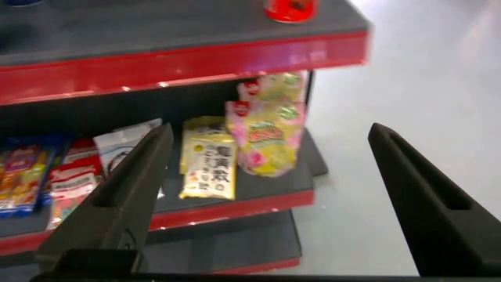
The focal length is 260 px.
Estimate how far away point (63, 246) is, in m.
0.066
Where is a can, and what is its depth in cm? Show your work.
Location: (291, 15)
Endpoints: (265, 11), (316, 11)
Span in the image = 316 - 265 = 51 px
Real span ≈ 6.5 cm
Depth = focal length · real span / span in the image = 260 · 6.5 / 51 = 33.1 cm
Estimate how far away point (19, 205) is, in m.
0.602
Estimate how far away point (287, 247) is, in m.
0.948
